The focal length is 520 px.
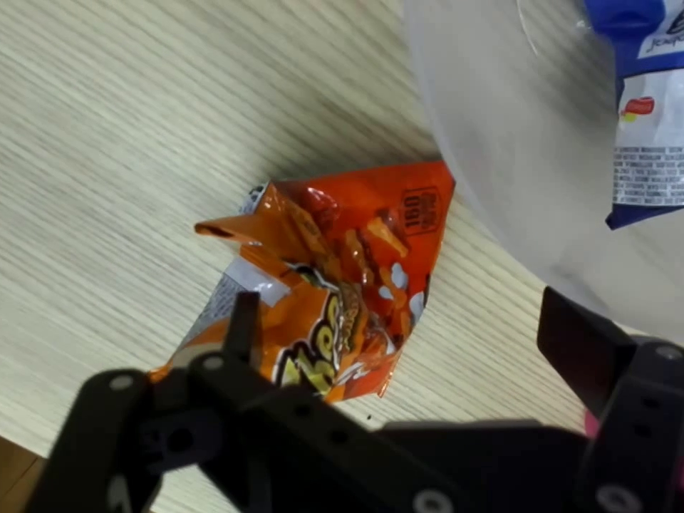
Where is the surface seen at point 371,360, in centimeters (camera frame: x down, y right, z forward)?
(3.9, 1.1, 19.7)

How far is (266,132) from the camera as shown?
20.4 centimetres

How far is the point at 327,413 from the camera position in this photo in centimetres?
9.3

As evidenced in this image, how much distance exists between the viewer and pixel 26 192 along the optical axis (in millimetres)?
212

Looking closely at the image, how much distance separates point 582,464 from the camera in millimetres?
80

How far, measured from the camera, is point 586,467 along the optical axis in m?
0.079

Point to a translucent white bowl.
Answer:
(499,179)

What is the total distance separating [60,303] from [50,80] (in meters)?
0.100

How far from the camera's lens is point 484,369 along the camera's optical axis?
255 mm

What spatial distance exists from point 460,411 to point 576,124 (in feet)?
0.472

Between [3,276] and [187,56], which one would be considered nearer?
[187,56]

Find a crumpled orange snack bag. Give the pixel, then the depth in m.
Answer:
[370, 243], 0.185 m

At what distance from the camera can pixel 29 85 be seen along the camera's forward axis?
19.5 centimetres

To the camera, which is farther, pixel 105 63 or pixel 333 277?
pixel 105 63

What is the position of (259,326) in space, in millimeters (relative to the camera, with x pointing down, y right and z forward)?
(20, -23, 145)

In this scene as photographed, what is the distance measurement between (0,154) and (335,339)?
0.523 feet

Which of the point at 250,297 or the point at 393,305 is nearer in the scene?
the point at 250,297

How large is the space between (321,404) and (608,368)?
0.078 meters

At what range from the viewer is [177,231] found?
0.219m
